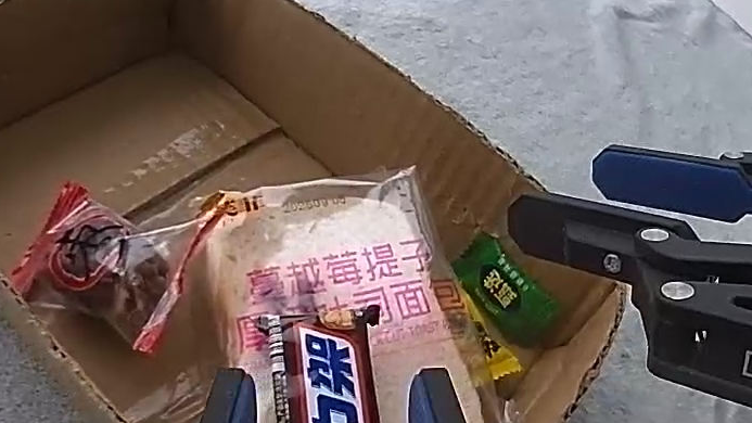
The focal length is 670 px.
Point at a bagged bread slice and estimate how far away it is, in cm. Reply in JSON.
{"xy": [335, 278], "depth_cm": 21.6}
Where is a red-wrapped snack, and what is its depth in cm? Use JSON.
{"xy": [97, 256], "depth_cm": 20.9}
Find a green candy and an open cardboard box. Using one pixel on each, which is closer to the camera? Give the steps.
Green candy: at (504, 299), depth ≈ 26.5 cm
Open cardboard box: at (238, 7), depth ≈ 30.3 cm
Compare the depths: 26.5 < 30.3
Closer: green candy
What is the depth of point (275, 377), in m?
0.180
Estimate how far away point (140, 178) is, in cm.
27.5
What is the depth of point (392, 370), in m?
0.197
